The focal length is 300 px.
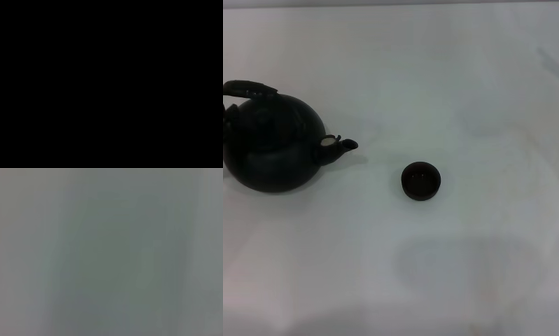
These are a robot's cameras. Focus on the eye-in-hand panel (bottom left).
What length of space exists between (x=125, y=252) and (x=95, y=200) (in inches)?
4.01

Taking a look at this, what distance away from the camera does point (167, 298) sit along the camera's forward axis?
0.57m

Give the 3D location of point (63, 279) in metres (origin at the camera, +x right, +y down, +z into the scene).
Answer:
(-0.072, 0.041, 0.454)

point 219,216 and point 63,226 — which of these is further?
point 219,216

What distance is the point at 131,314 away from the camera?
536 millimetres

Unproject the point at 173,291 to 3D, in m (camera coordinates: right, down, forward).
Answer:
(0.116, 0.075, 0.579)

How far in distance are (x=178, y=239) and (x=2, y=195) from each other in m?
0.32

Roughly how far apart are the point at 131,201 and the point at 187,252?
0.16 m

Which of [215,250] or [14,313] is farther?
[215,250]

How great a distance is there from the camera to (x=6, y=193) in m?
0.39

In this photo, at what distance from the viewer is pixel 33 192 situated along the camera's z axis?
1.339 ft

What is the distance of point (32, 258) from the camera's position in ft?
1.39

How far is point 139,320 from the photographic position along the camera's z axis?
54.8cm

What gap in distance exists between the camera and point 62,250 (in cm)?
44.5

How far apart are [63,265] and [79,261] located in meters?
0.03

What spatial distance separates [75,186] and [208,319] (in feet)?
1.33

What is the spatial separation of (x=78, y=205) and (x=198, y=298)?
325mm

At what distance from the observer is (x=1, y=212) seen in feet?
1.28

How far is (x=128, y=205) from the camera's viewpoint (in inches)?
19.41

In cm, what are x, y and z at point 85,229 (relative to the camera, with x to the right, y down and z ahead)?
(-4.0, -3.4, 45.9)
